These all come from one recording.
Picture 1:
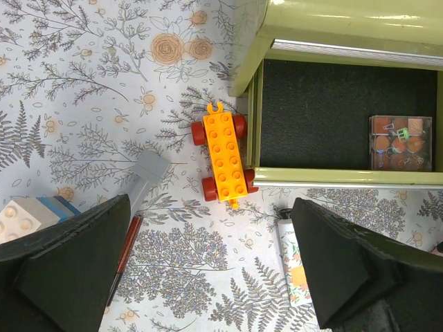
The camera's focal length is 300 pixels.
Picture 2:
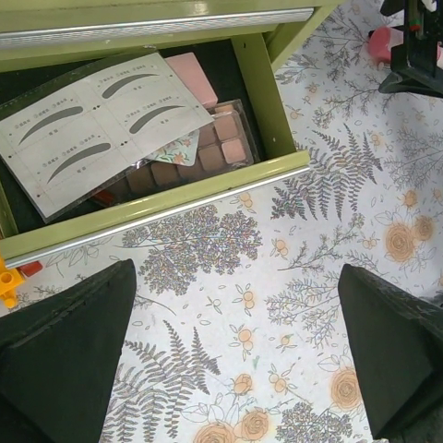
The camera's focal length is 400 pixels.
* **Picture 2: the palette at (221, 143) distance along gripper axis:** 19.4 cm
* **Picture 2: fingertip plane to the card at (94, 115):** 17.4 cm
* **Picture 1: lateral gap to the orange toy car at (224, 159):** 1.4 cm to the right
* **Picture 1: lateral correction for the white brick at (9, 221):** left
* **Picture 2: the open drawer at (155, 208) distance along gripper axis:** 11.3 cm
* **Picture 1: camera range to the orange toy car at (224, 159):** 32.5 cm
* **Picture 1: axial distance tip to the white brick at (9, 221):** 3.9 cm
